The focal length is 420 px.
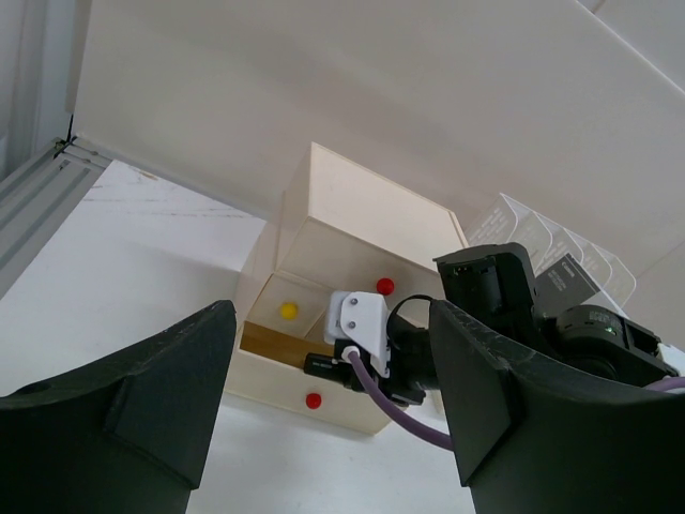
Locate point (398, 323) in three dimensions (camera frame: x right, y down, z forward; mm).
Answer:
(49, 56, 389)

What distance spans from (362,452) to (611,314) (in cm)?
34.0

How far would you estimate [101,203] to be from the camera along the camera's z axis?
0.60 metres

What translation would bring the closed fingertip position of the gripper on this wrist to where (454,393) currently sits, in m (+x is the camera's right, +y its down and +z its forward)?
(0.036, 0.020, -0.033)

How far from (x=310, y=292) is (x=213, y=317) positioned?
1.066 ft

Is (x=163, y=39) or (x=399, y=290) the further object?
(x=163, y=39)

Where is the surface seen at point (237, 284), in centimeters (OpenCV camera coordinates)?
(-15.9, 3.1, 61.4)

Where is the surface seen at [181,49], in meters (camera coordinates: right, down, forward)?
(-0.245, -0.318, 0.618)

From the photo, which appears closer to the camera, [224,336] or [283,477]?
[224,336]

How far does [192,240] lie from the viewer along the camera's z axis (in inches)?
25.16

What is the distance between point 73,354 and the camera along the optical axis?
428 mm

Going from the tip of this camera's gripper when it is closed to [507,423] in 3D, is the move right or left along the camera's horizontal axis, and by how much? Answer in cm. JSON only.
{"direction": "right", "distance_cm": 3.6}

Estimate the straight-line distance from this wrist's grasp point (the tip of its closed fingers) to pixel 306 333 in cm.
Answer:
35.3

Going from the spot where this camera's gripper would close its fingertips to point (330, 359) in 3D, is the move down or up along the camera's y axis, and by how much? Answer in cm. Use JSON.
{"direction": "down", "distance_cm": 8.3}

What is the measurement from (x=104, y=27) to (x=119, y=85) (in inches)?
3.13

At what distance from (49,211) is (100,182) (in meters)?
0.09

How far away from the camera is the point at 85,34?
1.989 feet

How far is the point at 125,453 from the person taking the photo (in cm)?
7.8

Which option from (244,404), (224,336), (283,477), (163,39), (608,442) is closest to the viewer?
(608,442)

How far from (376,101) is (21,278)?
54.1cm

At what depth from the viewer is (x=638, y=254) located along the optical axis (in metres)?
0.91

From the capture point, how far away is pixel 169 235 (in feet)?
2.04

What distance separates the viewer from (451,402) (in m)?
0.12

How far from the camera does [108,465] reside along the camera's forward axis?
0.237 ft

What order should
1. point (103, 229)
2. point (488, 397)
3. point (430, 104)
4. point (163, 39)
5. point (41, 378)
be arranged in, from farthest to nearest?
1. point (430, 104)
2. point (163, 39)
3. point (103, 229)
4. point (41, 378)
5. point (488, 397)

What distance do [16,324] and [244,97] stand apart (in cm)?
44.2

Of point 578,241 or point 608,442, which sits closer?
point 608,442
